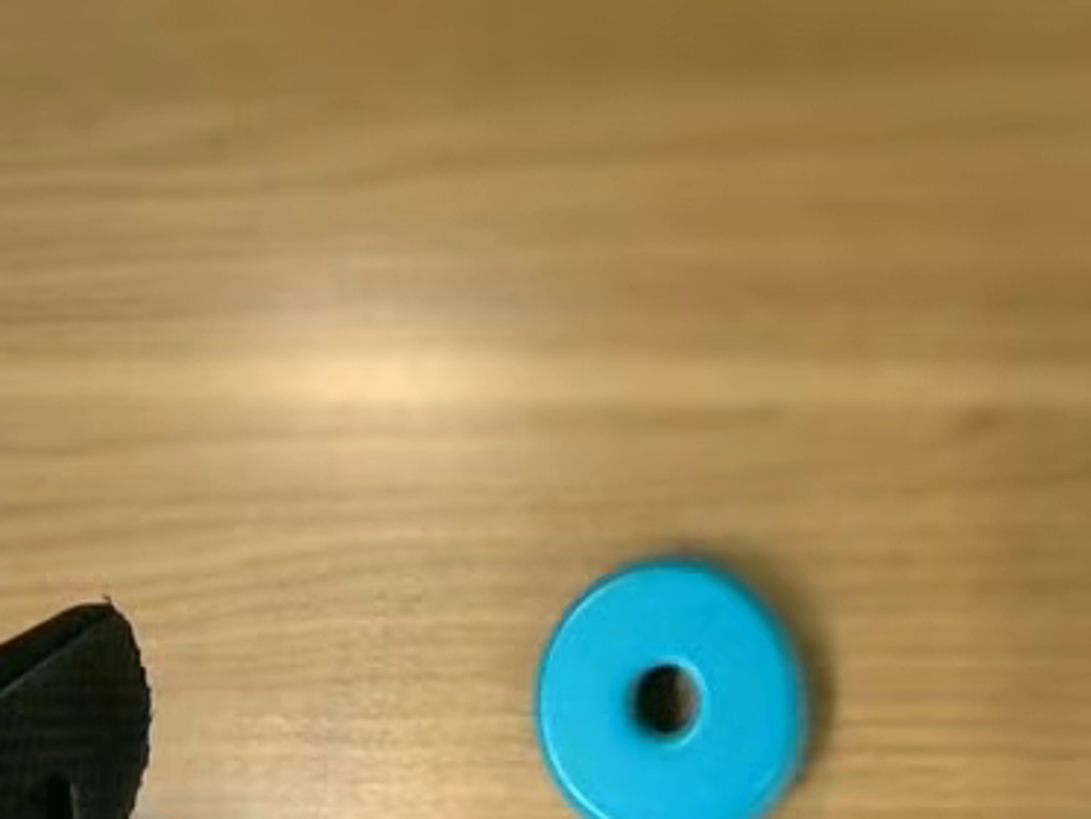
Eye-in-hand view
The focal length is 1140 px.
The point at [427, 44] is 0.000 m above the table.
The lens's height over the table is 0.287 m.
